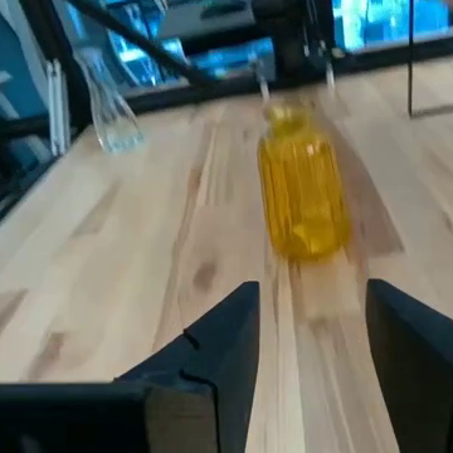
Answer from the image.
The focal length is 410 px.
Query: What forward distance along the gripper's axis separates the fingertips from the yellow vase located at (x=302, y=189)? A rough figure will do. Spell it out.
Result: One hundred seventy-eight millimetres
